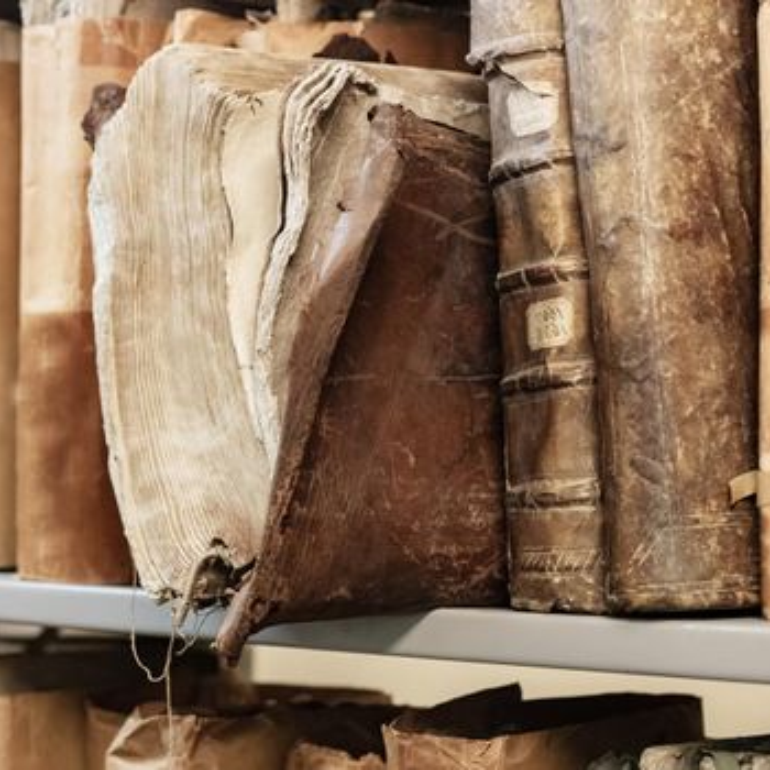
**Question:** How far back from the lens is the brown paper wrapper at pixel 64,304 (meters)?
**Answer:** 1.86

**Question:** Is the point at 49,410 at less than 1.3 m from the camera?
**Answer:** no

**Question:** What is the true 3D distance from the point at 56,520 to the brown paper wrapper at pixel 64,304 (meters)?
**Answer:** 0.14

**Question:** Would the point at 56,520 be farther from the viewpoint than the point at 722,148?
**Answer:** yes

